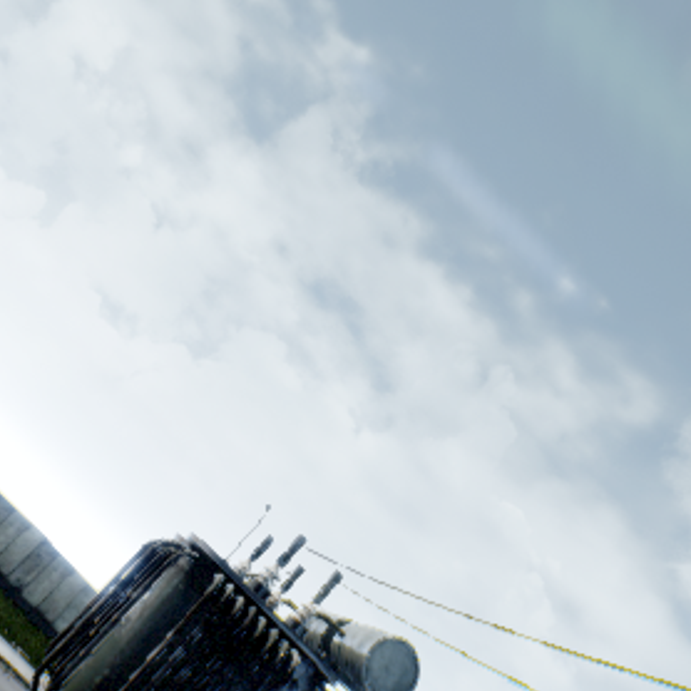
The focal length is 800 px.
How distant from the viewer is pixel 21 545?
159 feet

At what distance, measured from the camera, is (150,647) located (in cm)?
1088

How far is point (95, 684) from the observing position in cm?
1069

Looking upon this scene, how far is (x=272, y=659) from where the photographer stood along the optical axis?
1126 centimetres

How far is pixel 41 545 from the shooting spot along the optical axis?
160 feet

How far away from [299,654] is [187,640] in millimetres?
1664

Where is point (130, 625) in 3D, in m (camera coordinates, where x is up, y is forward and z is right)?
(-3.56, 11.09, -2.82)

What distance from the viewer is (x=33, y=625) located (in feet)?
155

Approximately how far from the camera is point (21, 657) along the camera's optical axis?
37.7 metres

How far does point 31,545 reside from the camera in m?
48.7

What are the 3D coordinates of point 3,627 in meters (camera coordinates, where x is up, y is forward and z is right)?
(-12.81, 39.72, -16.01)

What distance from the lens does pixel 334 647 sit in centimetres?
1270

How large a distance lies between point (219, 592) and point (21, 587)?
137 feet

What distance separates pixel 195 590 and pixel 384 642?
8.69 ft

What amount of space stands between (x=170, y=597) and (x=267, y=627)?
1.36 m

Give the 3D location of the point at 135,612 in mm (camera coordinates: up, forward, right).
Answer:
(-3441, 11207, -2794)
